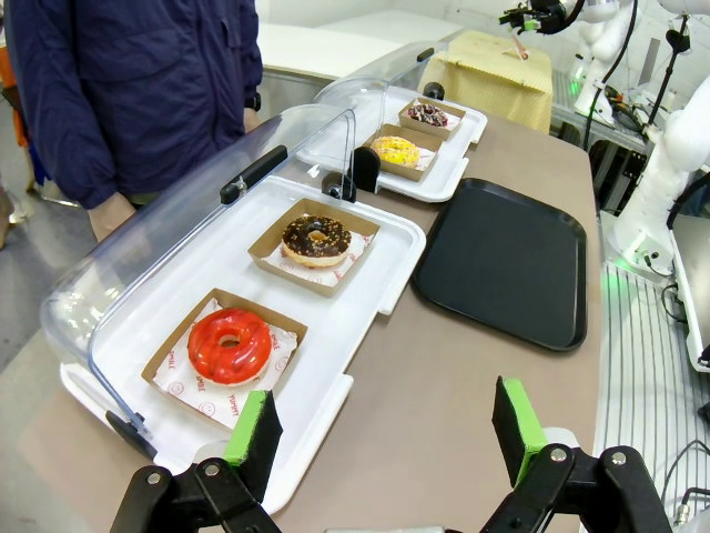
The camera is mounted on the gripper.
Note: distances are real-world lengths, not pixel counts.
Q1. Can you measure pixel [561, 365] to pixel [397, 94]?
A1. 0.829 m

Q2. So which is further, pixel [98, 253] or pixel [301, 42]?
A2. pixel [301, 42]

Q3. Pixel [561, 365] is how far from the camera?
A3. 0.477 m

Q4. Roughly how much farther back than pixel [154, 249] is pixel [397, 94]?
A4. 0.705 m

